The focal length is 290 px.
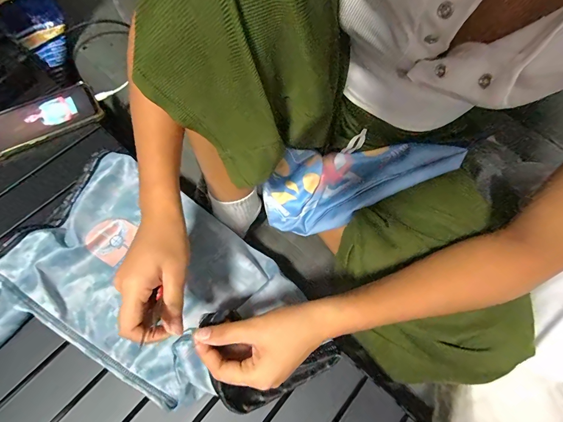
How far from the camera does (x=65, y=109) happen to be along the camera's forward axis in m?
0.461

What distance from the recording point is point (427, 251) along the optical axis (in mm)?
336

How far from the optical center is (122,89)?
19.39 inches

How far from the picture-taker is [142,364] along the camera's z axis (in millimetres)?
341

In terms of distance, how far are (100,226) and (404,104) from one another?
1.383ft

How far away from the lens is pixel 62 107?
1.517 feet

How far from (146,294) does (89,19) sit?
62.4 cm

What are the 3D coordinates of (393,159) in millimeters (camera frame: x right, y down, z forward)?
(155, -72, 404)

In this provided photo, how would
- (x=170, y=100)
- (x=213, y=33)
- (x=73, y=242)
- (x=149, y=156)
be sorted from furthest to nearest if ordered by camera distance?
1. (x=73, y=242)
2. (x=149, y=156)
3. (x=170, y=100)
4. (x=213, y=33)

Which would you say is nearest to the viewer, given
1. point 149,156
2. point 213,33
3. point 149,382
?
point 213,33

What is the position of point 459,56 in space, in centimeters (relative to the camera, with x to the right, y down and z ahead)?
(12.4, -10.7, 20.2)

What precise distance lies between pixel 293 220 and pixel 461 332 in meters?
0.259

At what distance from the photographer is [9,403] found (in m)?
0.325

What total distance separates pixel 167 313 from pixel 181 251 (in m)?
0.058

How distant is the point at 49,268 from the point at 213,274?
0.201 meters

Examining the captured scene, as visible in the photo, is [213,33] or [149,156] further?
[149,156]

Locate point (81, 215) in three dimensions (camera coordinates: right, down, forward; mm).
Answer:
(-267, 7, 388)

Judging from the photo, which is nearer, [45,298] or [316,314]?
[316,314]

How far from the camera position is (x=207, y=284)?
0.375m

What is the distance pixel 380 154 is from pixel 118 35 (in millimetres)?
565

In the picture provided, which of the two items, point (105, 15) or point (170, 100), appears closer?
point (170, 100)

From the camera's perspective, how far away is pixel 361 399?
1.108 ft

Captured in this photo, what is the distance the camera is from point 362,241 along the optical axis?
378 mm
